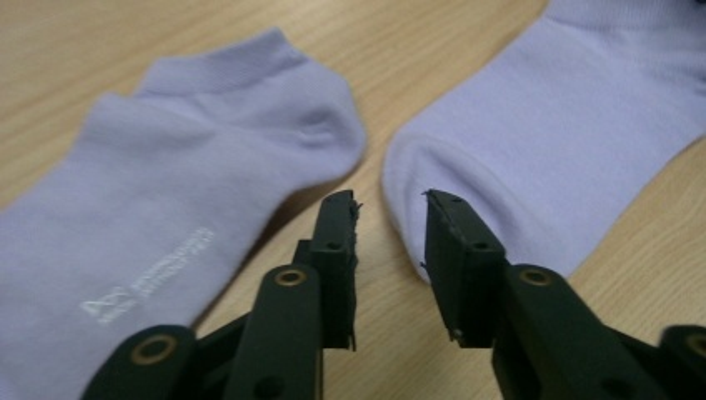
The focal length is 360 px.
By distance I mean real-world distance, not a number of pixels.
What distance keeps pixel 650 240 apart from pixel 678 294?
0.067 feet

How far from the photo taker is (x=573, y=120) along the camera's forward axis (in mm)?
156

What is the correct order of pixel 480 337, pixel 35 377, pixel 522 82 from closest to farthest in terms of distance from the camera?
pixel 480 337 → pixel 35 377 → pixel 522 82

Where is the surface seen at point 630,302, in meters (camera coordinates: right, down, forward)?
(0.099, 0.037, 0.128)

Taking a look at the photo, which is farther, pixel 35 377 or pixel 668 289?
pixel 668 289

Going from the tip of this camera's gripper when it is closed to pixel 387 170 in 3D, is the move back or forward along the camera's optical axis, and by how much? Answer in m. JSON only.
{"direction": "forward", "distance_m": 0.028}

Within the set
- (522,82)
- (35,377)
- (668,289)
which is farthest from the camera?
(522,82)

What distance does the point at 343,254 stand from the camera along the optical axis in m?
0.076

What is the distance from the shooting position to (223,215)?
0.421 feet

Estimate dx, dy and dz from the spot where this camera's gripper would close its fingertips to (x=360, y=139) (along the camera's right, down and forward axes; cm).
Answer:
(-0.7, -2.6, 2.9)

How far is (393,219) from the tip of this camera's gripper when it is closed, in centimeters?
2.3

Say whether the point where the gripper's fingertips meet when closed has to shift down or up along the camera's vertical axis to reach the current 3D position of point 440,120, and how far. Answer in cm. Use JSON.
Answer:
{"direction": "up", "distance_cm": 3.6}

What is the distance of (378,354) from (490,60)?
0.454 ft

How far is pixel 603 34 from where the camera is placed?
17.3 centimetres

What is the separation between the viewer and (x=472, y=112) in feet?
0.510

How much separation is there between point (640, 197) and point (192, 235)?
0.571 ft

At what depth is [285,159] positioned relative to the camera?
0.447 feet

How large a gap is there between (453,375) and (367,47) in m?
0.141

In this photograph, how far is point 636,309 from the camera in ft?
0.419

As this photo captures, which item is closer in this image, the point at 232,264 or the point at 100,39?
the point at 232,264

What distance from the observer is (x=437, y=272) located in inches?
3.53

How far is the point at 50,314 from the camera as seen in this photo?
4.40 inches

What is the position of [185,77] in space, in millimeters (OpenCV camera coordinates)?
(-69, -50, 147)

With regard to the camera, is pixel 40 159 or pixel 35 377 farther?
pixel 40 159

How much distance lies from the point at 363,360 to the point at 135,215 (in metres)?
0.095

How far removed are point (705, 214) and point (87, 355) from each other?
227mm

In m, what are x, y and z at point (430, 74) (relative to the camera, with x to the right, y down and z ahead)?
(0.035, -0.057, 0.164)
